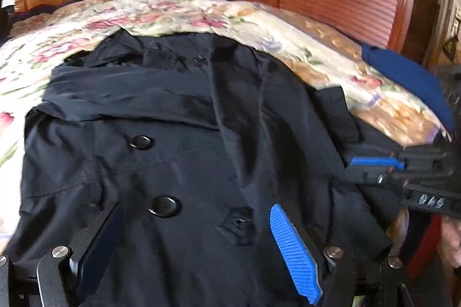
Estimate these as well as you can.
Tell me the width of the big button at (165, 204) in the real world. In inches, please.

roughly 0.9 in

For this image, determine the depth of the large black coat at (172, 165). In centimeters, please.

Roughly 22.1 cm from the viewpoint.

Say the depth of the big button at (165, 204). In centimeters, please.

Close to 18.0 cm.

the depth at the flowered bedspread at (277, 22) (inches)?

25.3 in from the camera.

